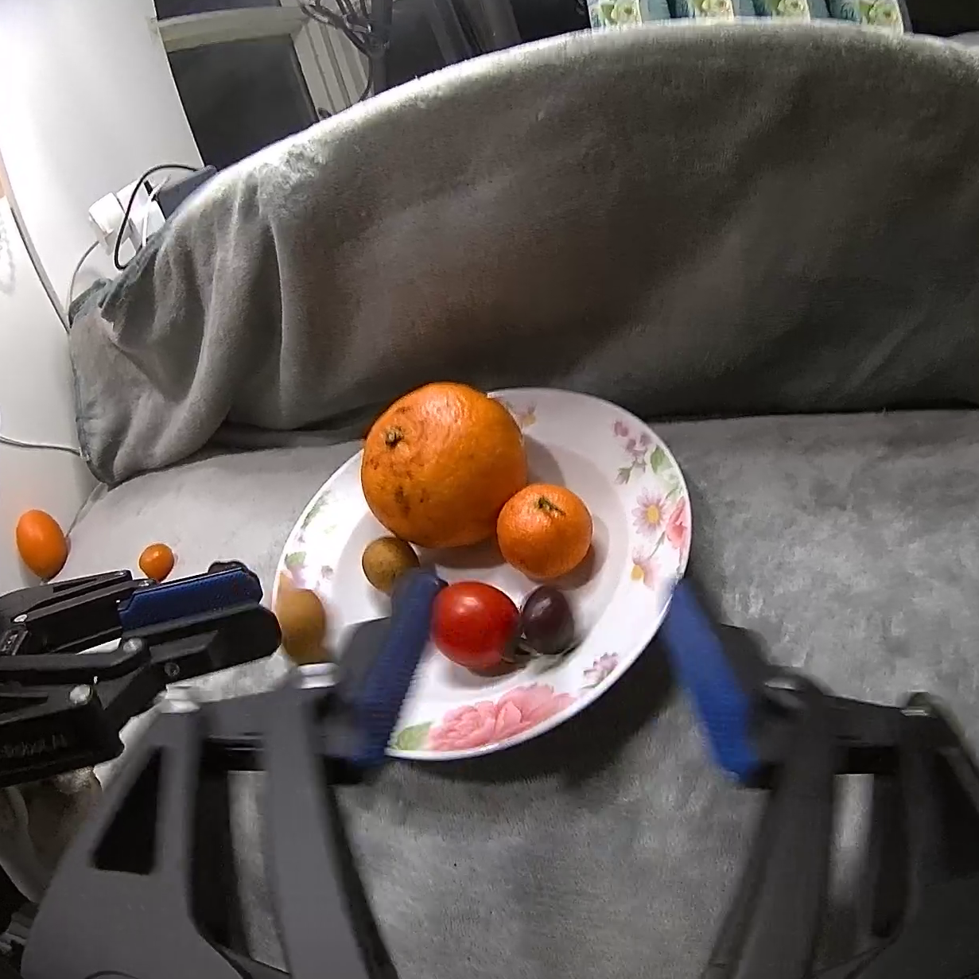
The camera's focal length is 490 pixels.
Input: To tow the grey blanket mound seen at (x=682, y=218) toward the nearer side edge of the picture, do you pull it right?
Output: Yes
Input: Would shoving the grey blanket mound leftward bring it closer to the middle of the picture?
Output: Yes
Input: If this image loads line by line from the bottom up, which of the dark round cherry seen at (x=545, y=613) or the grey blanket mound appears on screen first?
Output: The dark round cherry
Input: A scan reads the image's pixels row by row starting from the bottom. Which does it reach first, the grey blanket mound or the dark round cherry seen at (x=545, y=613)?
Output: The dark round cherry
